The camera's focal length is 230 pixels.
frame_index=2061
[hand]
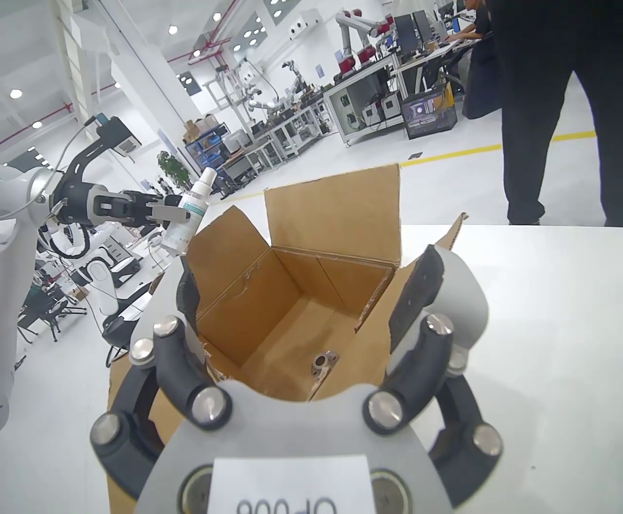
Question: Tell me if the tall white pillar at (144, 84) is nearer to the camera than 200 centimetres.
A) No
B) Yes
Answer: A

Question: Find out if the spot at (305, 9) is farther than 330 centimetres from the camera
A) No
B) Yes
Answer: B

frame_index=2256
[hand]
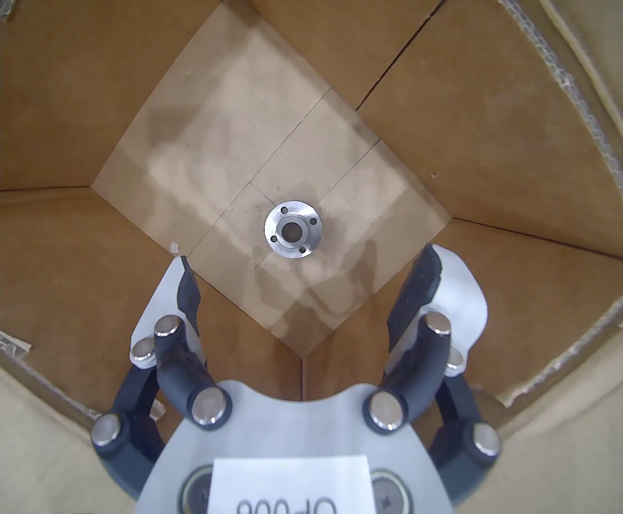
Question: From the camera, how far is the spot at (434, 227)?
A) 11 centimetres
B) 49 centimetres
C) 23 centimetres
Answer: C

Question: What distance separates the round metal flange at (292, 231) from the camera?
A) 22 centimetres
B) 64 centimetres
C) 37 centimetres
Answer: A

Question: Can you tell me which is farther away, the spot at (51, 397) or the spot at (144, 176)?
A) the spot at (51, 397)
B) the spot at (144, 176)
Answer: B

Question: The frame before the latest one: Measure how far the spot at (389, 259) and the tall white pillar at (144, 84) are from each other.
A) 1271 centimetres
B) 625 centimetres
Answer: B

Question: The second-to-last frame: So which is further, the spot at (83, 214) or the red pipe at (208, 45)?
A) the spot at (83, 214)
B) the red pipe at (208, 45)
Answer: B

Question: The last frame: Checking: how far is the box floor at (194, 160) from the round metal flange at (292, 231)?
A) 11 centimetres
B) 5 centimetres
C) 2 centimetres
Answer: A

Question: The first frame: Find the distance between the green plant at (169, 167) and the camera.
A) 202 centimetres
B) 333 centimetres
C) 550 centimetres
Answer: C

